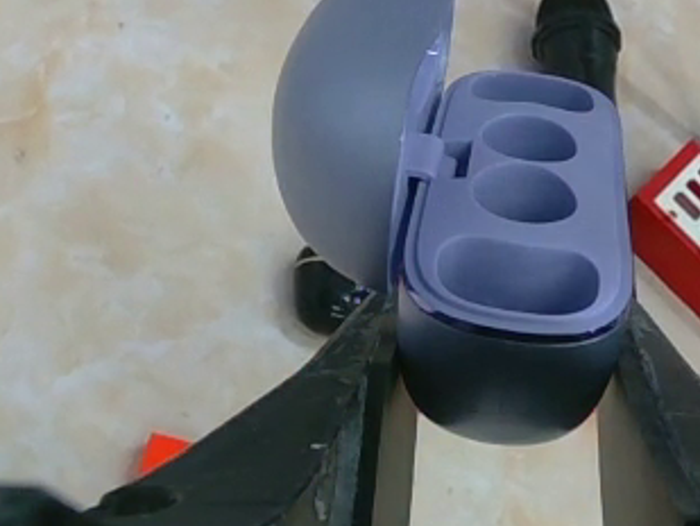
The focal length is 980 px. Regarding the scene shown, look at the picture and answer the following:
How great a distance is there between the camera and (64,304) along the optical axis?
1.337 ft

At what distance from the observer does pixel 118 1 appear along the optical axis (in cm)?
48.6

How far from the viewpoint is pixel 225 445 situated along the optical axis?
9.1cm

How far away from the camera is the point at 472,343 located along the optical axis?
10.6 centimetres

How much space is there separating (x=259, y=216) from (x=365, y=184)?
32.9 centimetres

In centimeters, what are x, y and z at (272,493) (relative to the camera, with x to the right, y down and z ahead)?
(-0.6, 1.8, 7.9)

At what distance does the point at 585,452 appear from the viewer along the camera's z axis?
0.442 meters

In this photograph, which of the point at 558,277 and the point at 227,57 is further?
the point at 227,57

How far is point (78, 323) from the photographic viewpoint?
405 millimetres

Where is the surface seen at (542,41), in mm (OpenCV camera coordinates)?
(106, -122, 526)

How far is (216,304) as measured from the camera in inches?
16.74

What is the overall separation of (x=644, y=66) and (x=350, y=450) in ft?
1.779

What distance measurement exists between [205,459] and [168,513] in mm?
15

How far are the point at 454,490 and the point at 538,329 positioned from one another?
12.82 inches

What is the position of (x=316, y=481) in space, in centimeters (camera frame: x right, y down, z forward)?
(-0.2, 1.7, 8.1)

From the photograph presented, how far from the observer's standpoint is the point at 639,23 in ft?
1.969

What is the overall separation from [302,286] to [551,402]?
12.40 inches

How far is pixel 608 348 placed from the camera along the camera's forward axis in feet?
0.358

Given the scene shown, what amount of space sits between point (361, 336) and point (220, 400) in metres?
0.292
